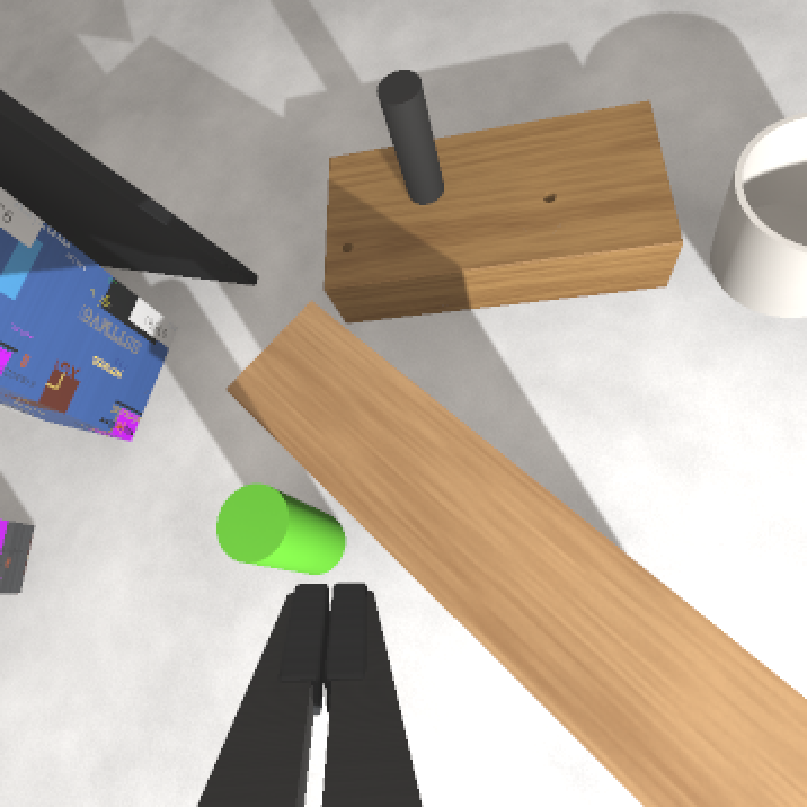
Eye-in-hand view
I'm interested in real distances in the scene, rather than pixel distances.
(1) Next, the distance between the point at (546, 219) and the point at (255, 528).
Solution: 15 cm
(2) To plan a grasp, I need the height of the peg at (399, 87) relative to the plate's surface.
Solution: 5 cm
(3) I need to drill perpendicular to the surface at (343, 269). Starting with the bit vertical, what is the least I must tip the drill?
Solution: 0 degrees
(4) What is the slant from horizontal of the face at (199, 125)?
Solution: 0 degrees
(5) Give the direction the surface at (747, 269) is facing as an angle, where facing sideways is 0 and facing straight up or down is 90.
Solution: 5 degrees
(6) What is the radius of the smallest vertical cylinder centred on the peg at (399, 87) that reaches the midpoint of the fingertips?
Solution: 15 cm
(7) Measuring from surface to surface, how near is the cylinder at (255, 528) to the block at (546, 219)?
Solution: 8 cm
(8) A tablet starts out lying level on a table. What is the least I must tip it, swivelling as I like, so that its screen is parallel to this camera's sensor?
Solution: 23 degrees
